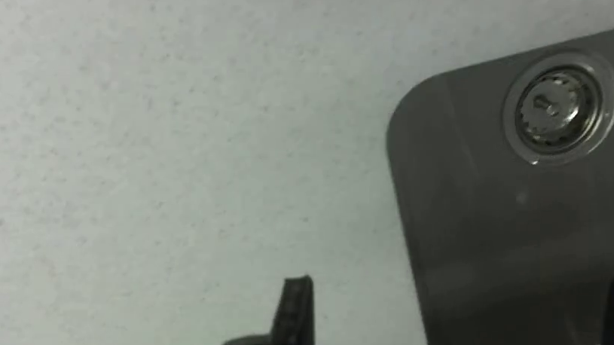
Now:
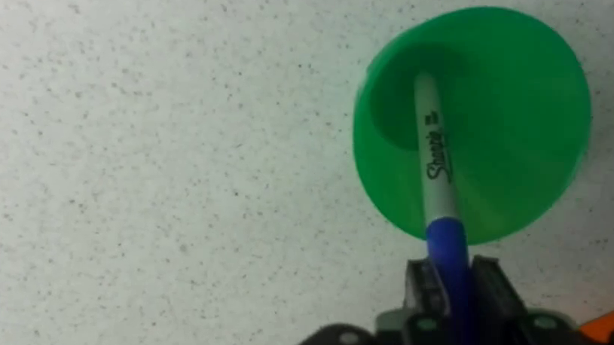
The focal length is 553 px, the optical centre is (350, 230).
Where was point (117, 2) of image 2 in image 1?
[4, 285]
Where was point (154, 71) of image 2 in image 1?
[23, 320]
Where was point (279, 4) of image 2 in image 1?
[106, 297]
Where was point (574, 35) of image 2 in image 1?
hidden
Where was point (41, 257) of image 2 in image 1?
out of view
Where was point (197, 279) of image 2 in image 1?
out of view
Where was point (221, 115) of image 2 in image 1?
out of view
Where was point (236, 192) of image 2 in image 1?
out of view
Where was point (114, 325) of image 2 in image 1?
out of view
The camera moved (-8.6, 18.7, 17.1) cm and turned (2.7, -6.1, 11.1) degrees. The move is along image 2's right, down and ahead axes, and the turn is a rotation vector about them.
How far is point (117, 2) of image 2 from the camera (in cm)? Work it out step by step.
Match in image 1: (4, 285)
Lens distortion: small
With the camera's turn undone = (4, 285) rotated by (-2.7, 6.1, -11.1) degrees = (97, 365)
Disparity in y = 365 - 2 = 363 px
Pixels from centre = 365 - 230 = 135 px
Depth = (focal length * move down - pixels from centre * move ahead) / disparity = (553 * 18.7 - 135 * 17.1) / 363 = (10341.1 - 2308.5) / 363 = 8032.6 / 363 = 22.1 cm
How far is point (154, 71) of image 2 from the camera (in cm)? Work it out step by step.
Match in image 1: (23, 320)
Lens distortion: small
With the camera's turn undone = (23, 320) rotated by (-2.7, 6.1, -11.1) degrees = (119, 395)
Disparity in y = 395 - 71 = 324 px
Pixels from centre = 395 - 230 = 165 px
Depth = (focal length * move down - pixels from centre * move ahead) / disparity = (553 * 18.7 - 165 * 17.1) / 324 = (10341.1 - 2821.5) / 324 = 7519.6 / 324 = 23.2 cm
